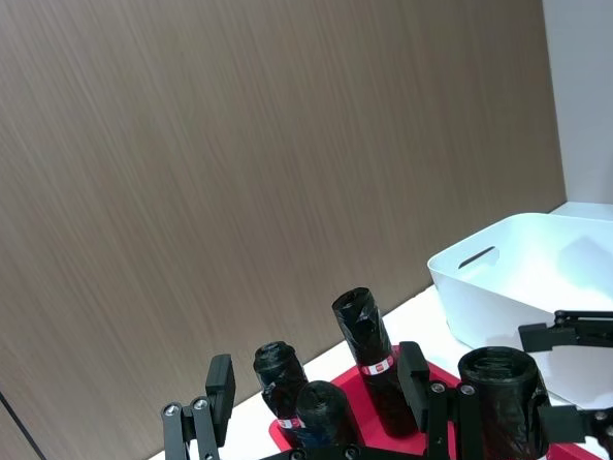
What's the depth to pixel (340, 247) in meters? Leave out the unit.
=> 0.623
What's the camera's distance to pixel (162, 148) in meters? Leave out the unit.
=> 0.488
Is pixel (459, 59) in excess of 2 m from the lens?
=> no
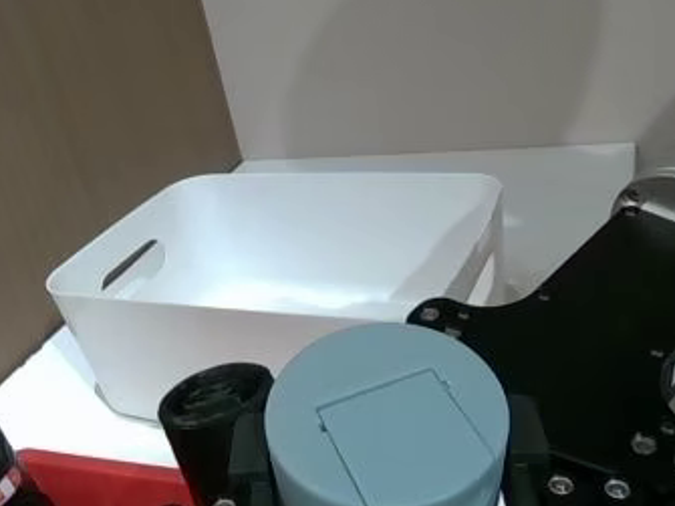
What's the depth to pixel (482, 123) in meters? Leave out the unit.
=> 0.900
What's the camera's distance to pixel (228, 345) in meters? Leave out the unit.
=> 0.508
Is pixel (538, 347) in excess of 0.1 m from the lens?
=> yes
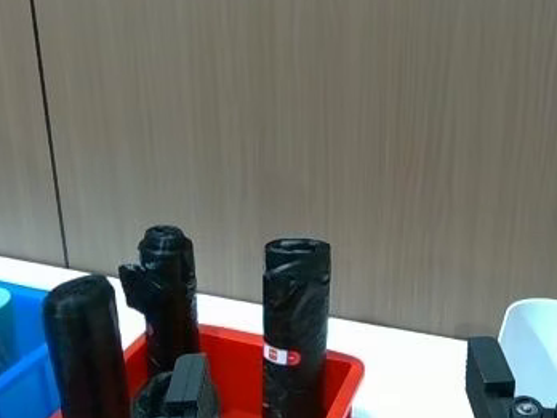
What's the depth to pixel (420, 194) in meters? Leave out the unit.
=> 0.582
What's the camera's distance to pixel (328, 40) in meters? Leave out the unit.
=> 0.560
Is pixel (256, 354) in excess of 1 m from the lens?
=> no
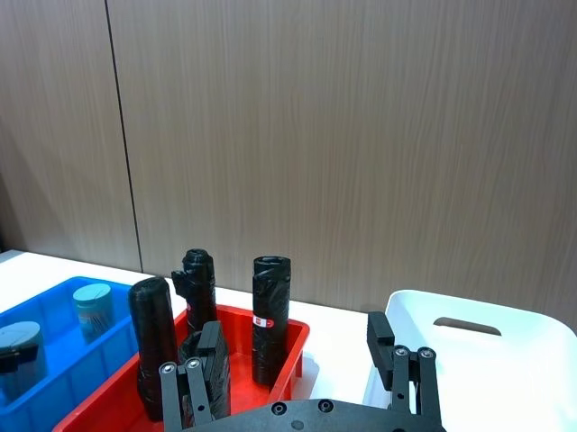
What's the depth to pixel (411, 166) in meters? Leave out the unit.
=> 0.523
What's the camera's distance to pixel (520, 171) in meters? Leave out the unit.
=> 0.480
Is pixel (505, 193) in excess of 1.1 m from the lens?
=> no
